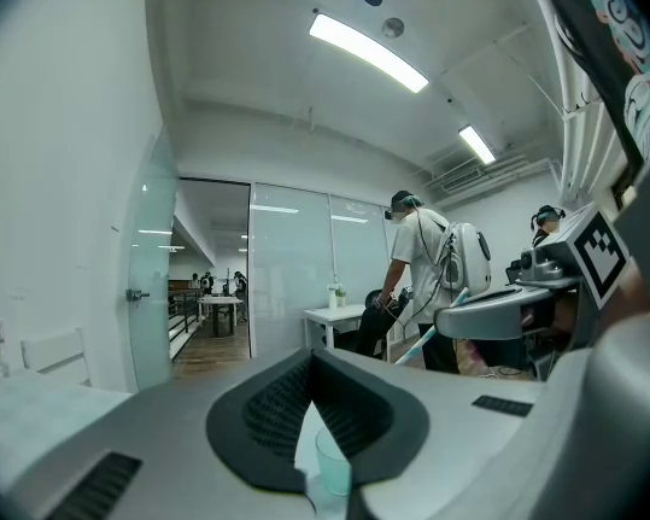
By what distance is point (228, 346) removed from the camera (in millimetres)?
2671

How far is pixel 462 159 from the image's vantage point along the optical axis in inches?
125.75

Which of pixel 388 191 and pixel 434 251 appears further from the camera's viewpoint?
pixel 388 191

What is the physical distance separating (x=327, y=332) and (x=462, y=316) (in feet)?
5.153

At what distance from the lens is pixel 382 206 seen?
307.2 cm

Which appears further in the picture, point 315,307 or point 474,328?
point 315,307

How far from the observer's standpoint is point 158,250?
1257 millimetres

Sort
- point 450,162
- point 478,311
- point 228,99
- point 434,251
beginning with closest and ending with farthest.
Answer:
point 478,311
point 434,251
point 228,99
point 450,162

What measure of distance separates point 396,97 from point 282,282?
9.406ft

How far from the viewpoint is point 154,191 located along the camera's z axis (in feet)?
3.574

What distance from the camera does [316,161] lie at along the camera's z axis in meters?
2.561

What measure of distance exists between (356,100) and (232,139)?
5.701 ft

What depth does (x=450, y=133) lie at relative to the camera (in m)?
2.464

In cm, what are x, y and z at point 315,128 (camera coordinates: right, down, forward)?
(-12.4, -204.3, 244.9)

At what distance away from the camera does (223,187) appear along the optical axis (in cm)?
200.0

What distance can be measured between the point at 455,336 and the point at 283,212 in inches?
88.47

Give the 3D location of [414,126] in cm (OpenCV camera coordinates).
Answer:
(146.1, -213.4, 238.4)

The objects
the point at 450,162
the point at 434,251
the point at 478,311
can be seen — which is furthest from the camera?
the point at 450,162

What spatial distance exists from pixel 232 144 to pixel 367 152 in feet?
7.883

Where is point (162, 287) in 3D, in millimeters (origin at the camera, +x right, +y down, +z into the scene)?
(-1531, 270, 1337)

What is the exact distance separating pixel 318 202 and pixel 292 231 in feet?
1.995

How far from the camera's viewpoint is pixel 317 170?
2546 millimetres

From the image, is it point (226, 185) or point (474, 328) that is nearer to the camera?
point (474, 328)
